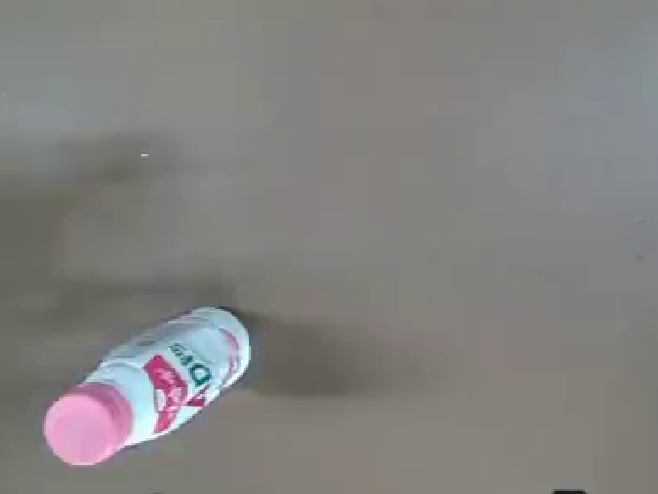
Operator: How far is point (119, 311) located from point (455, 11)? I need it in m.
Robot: 0.358 metres.
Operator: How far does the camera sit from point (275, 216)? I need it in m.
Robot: 0.527 metres.
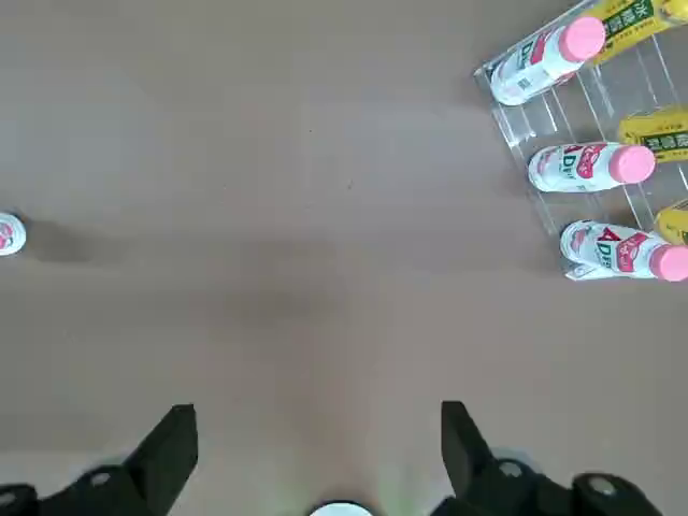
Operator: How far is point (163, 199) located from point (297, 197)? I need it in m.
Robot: 0.205 metres.
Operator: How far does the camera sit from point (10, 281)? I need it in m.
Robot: 0.664 metres.
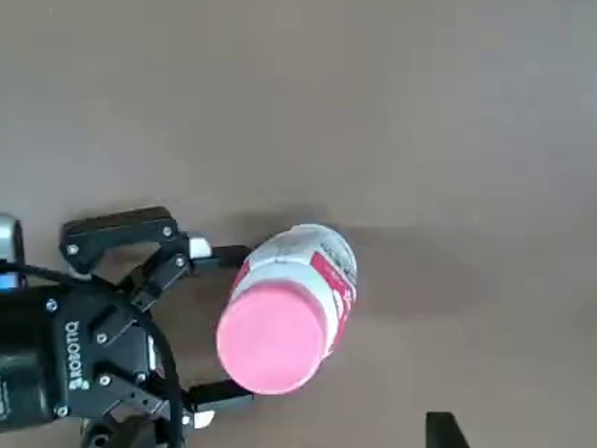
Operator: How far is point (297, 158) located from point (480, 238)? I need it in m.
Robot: 0.141 metres.
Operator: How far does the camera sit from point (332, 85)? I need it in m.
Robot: 0.383 metres.
